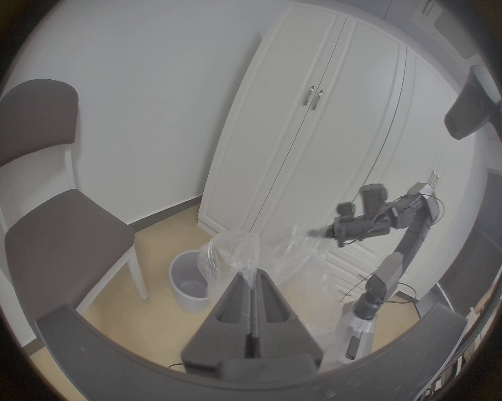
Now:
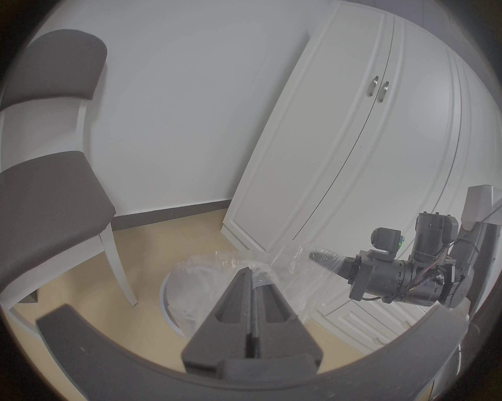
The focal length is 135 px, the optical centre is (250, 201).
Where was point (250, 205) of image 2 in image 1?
[217, 200]
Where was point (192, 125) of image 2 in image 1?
[159, 143]
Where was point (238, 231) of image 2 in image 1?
[211, 222]
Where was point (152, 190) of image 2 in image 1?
[134, 203]
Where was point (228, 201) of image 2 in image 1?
[198, 198]
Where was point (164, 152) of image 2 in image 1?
[140, 171]
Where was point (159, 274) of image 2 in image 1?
[157, 270]
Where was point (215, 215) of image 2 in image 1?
[189, 212]
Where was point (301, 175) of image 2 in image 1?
[252, 174]
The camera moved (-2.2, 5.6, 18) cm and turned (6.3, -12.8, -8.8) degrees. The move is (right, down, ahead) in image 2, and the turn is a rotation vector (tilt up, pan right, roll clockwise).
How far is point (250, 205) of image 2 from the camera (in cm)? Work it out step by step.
Match in image 1: (217, 200)
Lens distortion: small
Corrected for the turn = (217, 200) rotated by (-6.3, 12.8, 8.8) degrees = (247, 212)
Parallax in y = 212 − 205 = 7 px, too small to triangulate
Estimated depth ≈ 71.1 cm
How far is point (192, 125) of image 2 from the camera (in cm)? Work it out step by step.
Match in image 1: (159, 143)
Lens distortion: too large to triangulate
Estimated depth ≈ 54.6 cm
